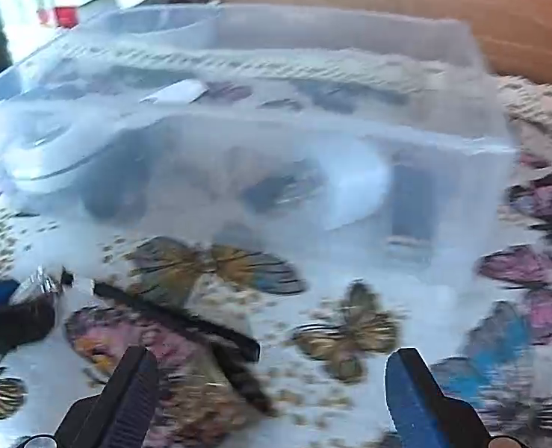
[request] Which object has the greater depth, pixel x=377, y=188 or pixel x=458, y=36?
[reply] Pixel x=458, y=36.
[request] Which object has the greater depth, pixel x=177, y=206 or pixel x=297, y=94?
[reply] Pixel x=297, y=94.
[request] Which object has the greater depth, pixel x=1, y=326 or pixel x=70, y=31?
[reply] Pixel x=70, y=31.
[request] How far is it from pixel x=297, y=94 over to pixel x=177, y=206 in centimetres?
[reply] 16.4 centimeters.
[request] What is the direct line distance between pixel x=458, y=36 and pixel x=70, y=31 in centimetres?
[reply] 24.4 centimeters.
[request] Camera distance of pixel x=185, y=344 in centimetres?
[reply] 16.9 centimeters.
[request] How far is pixel x=377, y=188 away from pixel x=185, y=344 in centimetres?
[reply] 9.3 centimeters.
